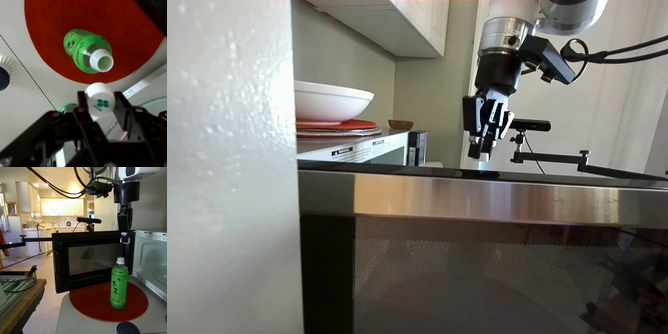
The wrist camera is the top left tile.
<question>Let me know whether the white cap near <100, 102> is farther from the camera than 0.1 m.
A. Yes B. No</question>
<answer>A.</answer>
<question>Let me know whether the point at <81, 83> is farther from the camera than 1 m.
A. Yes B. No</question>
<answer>B.</answer>
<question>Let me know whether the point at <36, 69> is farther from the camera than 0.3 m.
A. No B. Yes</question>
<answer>B.</answer>
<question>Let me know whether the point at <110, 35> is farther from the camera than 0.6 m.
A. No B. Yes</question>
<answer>A.</answer>
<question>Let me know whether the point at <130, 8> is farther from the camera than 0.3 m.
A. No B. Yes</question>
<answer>B.</answer>
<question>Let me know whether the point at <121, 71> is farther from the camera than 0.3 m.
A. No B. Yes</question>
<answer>B.</answer>
